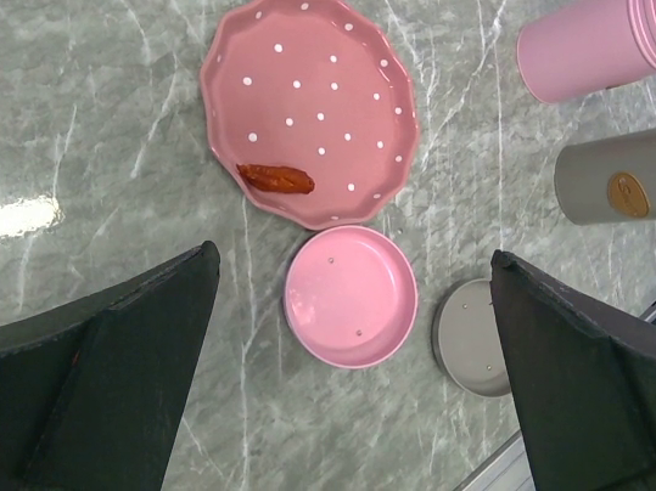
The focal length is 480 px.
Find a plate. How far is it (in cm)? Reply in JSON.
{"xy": [307, 84], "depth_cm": 39.6}
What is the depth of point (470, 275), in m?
0.494
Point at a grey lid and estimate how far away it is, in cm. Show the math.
Position in the image: (466, 344)
Opposite edges: (456, 291), (476, 392)
Span in the image = √((476 - 456)² + (392 - 291)²) = 103 px
Actual span ≈ 9.8 cm
Distance = focal length × actual span / span in the image = 480 × 9.8 / 103 = 45.7 cm
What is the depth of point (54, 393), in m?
0.074
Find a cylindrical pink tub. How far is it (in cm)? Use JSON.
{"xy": [629, 32], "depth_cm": 46.2}
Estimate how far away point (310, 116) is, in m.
0.395
